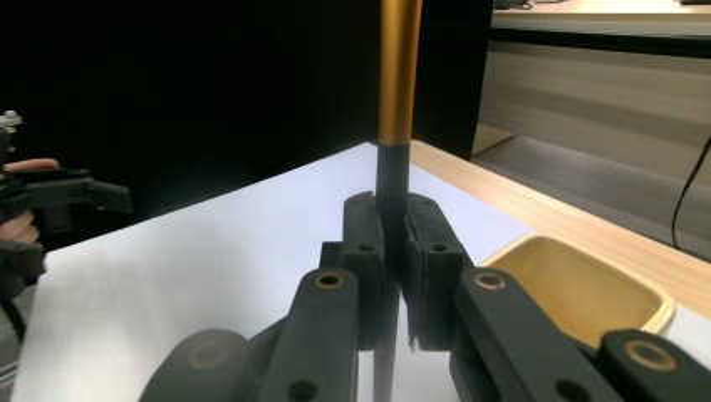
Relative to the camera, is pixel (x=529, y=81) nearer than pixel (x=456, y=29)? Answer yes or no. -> No
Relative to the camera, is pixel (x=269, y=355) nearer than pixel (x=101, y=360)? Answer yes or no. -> Yes
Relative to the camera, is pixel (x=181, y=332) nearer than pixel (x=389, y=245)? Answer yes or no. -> No
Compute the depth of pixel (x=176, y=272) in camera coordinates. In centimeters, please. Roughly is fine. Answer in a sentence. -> From where the picture was taken, pixel (x=176, y=272) is about 41 cm away.
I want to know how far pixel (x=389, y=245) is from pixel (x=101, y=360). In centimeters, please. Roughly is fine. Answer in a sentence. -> The estimated distance from pixel (x=101, y=360) to pixel (x=389, y=245) is 34 cm.
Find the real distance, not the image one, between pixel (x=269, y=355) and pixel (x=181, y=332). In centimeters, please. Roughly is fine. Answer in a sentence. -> The distance from pixel (x=269, y=355) to pixel (x=181, y=332) is 32 cm.
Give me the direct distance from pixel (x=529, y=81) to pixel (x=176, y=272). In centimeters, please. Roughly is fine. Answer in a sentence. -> From pixel (x=529, y=81) to pixel (x=176, y=272) it is 147 cm.
